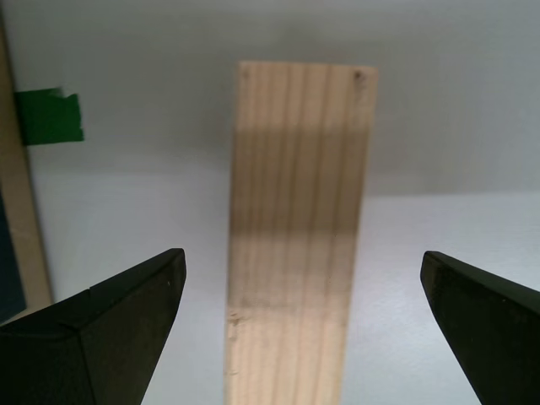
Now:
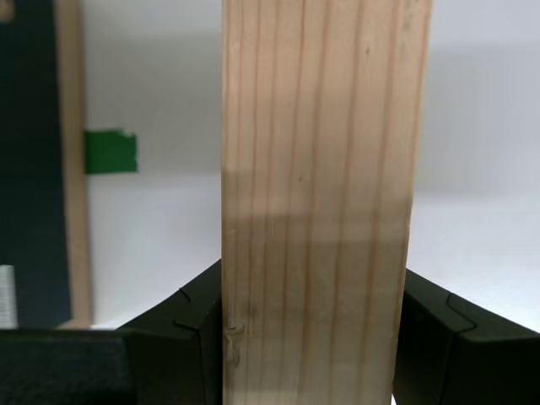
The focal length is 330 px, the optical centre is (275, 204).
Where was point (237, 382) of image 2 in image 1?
moved
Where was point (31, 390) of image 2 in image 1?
on the gripper
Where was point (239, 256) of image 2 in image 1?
moved
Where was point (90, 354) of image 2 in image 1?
on the gripper
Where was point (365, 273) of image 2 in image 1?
moved
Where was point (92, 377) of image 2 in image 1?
on the gripper
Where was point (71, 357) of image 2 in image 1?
on the gripper
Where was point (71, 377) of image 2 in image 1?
on the gripper
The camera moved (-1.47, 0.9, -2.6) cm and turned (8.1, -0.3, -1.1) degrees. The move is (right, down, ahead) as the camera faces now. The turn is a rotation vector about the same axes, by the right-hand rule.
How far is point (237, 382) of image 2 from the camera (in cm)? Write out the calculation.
Match in image 1: it moved, so can't triangulate
Estimated depth ≈ 7.2 cm
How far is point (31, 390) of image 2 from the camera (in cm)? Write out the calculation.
Match in image 1: it moves with the camera, so can't triangulate
Estimated depth ≈ 3.8 cm
